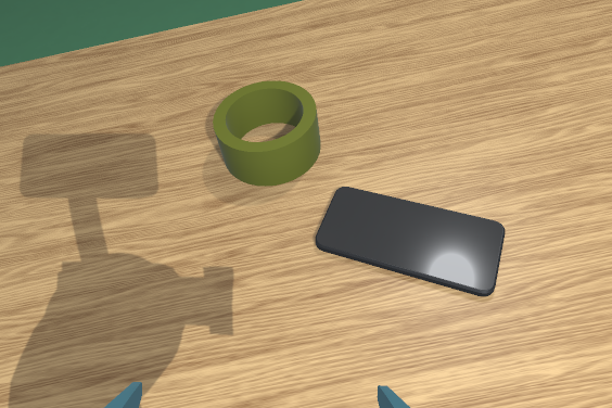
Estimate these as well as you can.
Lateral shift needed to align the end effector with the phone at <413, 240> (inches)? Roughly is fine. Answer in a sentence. The TCP must translate sideways to align with the phone at <413, 240>, by 5in right.
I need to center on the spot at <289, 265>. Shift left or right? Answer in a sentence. For alignment with the spot at <289, 265>, the direction of travel is right.
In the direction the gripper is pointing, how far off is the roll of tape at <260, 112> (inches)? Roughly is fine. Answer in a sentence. The roll of tape at <260, 112> lies ahead of the gripper tips, along the gripper axis, by 16in.
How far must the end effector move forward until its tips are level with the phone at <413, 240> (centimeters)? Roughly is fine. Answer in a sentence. For the fingertips to be even with the phone at <413, 240>, the arm must advance 27cm.
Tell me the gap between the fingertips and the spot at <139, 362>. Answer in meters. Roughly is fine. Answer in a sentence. The distance separating the spot at <139, 362> from the fingertips is 0.28m.
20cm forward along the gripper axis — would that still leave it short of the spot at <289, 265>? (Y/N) Y
